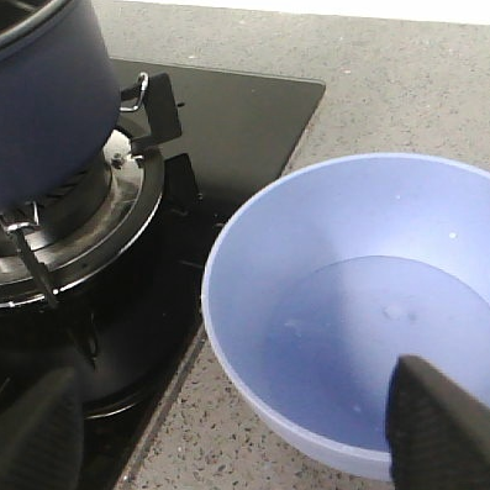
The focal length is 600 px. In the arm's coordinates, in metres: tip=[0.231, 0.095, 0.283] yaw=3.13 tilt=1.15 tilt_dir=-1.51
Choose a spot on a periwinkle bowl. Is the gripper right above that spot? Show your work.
Periwinkle bowl: at (404, 304)
Where the gripper would land: below the image
Offset right in the image ≈ 0.063 m
Offset up in the image ≈ 0.127 m
Image right, in the arm's axes = (cos(yaw), sin(yaw)) = (cos(3.13), sin(3.13)) = (-1.000, 0.012)
Image up, in the arm's axes = (-sin(yaw), cos(yaw)) = (-0.012, -1.000)
Move = offset right × image right + offset up × image up = 0.063 × (-1.000, 0.012) + 0.127 × (-0.012, -1.000) = (-0.065, -0.126) m
New position = tip + move = (0.231, 0.095) + (-0.065, -0.126) = (0.166, -0.031) m
Length of the move = √((-0.065)² + (-0.126)²) = 0.142 m
Lined up (within 0.02 m)? 0.142 ≥ 0.02, so no
